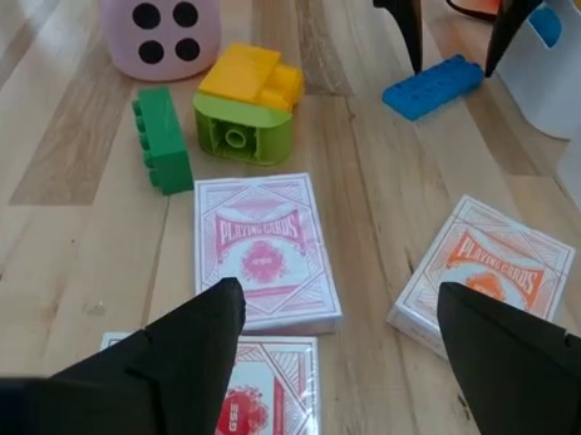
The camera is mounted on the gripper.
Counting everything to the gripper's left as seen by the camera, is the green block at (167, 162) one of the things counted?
yes
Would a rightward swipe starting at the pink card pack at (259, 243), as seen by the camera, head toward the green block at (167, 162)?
no
